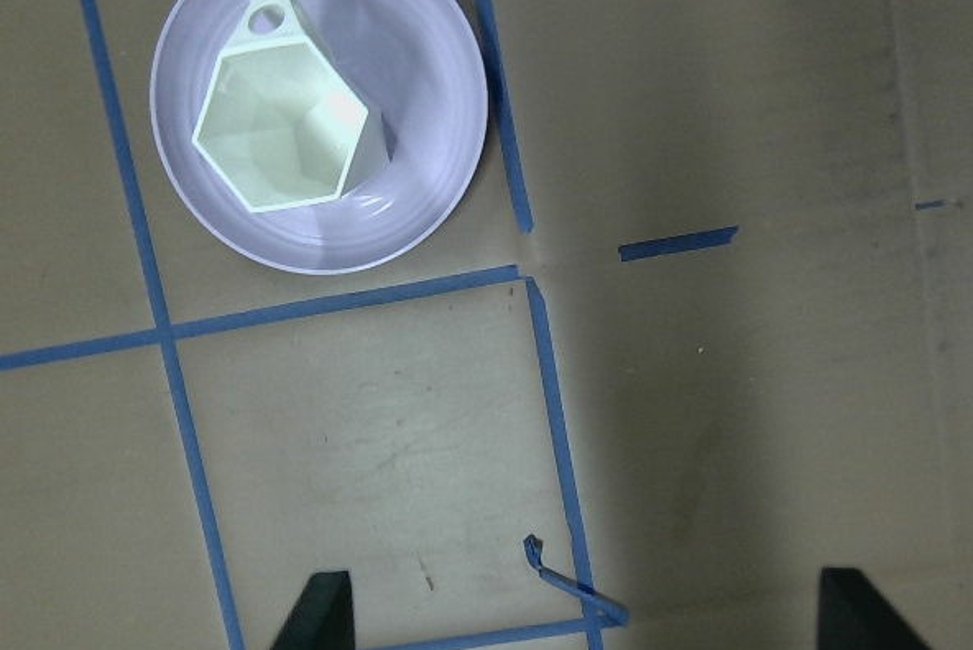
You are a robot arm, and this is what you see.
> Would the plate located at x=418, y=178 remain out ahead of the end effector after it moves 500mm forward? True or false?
false
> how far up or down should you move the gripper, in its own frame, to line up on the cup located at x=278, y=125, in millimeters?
For the arm to point straight at the cup located at x=278, y=125, its up/down shift in the gripper frame is 131mm up.
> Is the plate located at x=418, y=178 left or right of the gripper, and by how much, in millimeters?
Roughly 82mm to the left for the plate located at x=418, y=178.
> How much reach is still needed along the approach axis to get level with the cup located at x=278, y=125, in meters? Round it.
Around 0.30m to go.
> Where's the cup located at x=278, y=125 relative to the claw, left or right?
Left!
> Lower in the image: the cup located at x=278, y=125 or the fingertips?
The fingertips are lower in the image.
